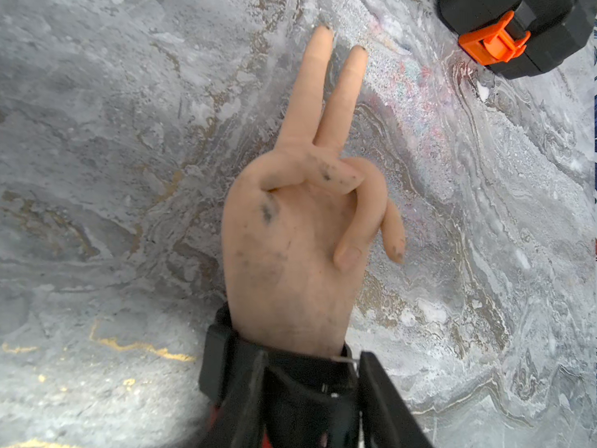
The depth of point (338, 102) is 17.4 centimetres.
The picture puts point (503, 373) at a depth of 28.6 centimetres.
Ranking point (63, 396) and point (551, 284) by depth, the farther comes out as point (551, 284).
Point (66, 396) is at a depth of 13.2 centimetres.
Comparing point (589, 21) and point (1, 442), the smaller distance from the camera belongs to point (1, 442).
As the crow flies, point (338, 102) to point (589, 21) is 27.0 centimetres.
